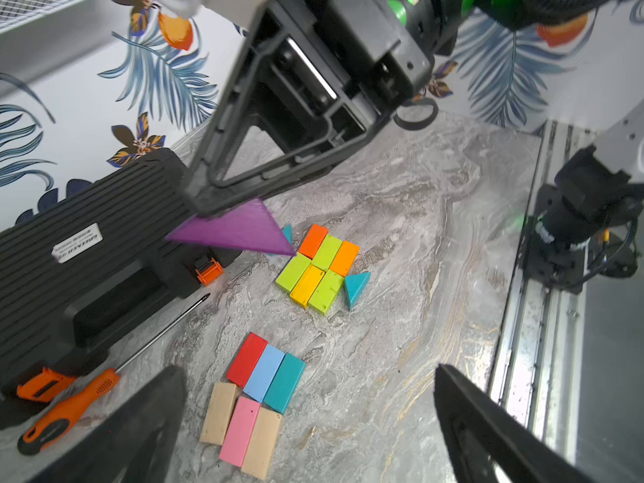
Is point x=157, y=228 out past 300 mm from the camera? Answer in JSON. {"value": true}
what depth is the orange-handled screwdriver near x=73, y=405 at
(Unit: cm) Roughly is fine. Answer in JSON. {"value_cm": 33}
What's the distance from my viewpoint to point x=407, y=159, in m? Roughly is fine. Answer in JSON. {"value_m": 0.57}
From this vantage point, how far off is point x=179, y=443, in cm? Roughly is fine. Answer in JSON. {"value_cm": 34}
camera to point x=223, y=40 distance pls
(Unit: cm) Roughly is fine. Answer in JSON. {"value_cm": 66}
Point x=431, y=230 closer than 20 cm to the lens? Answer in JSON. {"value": false}
